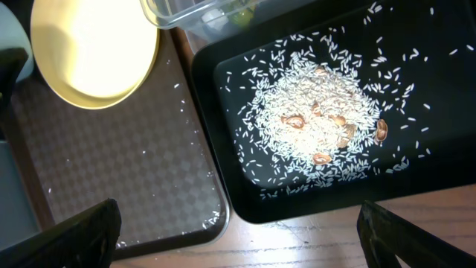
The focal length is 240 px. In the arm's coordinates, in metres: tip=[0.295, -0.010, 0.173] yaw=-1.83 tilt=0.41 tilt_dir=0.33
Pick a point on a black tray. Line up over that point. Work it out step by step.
Black tray: pixel (440, 33)
Spot straight below the gripper: (275, 150)
Error right in the image ≈ 0.148 m
Error up in the image ≈ 0.117 m
Image right, in the arm's axes = (cos(yaw), sin(yaw)) = (cos(-1.83), sin(-1.83)) = (-0.256, -0.967)
Image up, in the arm's axes = (-sin(yaw), cos(yaw)) = (0.967, -0.256)
Move = error right × image right + error up × image up = 0.148 × (-0.256, -0.967) + 0.117 × (0.967, -0.256) = (0.075, -0.173) m
Goal = tip + move = (0.295, -0.010) + (0.075, -0.173) = (0.370, -0.183) m
Length of the move = √(0.075² + (-0.173)²) = 0.189 m
Lined up before the move (within 0.02 m)? 0.189 ≥ 0.02, so no
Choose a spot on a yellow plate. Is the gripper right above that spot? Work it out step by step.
Yellow plate: pixel (94, 36)
Spot straight below the gripper: (275, 150)
Error right in the image ≈ -0.232 m
Error up in the image ≈ 0.139 m
Image right, in the arm's axes = (cos(yaw), sin(yaw)) = (cos(-1.83), sin(-1.83)) = (-0.256, -0.967)
Image up, in the arm's axes = (-sin(yaw), cos(yaw)) = (0.967, -0.256)
Move = error right × image right + error up × image up = -0.232 × (-0.256, -0.967) + 0.139 × (0.967, -0.256) = (0.194, 0.189) m
Goal = tip + move = (0.295, -0.010) + (0.194, 0.189) = (0.489, 0.179) m
Length of the move = √(0.194² + 0.189²) = 0.271 m
Lined up (within 0.02 m)? 0.271 ≥ 0.02, so no
